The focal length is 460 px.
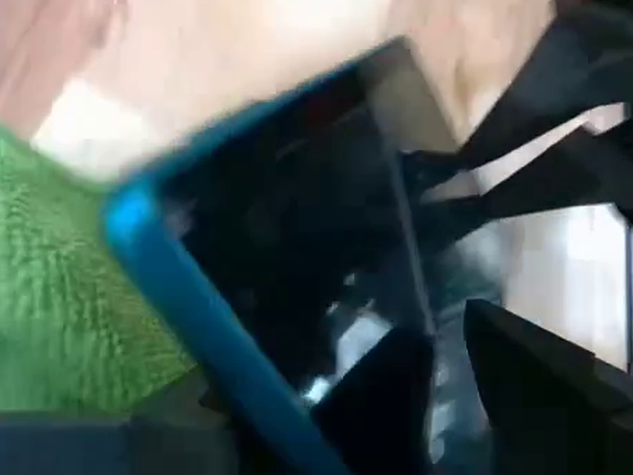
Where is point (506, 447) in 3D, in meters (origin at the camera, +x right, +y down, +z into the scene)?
(0.036, 0.040, 0.083)

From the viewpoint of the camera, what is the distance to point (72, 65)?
130 millimetres

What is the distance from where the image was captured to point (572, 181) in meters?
0.193

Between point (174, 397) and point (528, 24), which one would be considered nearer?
point (174, 397)

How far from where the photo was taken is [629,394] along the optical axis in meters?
0.059

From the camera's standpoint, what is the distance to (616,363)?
12.92 inches

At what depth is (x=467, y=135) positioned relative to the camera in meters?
0.256

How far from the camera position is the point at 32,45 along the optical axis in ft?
0.409

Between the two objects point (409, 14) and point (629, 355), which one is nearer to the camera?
point (409, 14)

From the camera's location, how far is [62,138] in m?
0.125

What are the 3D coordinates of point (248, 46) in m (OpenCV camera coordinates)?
(-0.025, -0.072, 0.172)

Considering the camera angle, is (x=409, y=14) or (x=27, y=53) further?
(x=409, y=14)

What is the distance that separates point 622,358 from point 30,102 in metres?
0.400

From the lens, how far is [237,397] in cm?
6.3

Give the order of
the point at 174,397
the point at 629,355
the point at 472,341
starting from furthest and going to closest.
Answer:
the point at 629,355 > the point at 472,341 > the point at 174,397

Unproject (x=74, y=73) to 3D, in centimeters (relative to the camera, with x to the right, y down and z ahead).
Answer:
(-6.7, -4.6, 13.0)

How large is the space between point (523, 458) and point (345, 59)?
17.6 centimetres

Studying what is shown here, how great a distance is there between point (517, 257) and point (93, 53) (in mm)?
238

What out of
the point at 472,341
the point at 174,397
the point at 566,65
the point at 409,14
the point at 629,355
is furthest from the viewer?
the point at 629,355

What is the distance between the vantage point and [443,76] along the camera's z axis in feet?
0.834

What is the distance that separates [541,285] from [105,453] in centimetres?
29.4

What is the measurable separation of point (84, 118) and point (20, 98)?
0.015 metres

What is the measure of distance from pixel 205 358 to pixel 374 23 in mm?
206
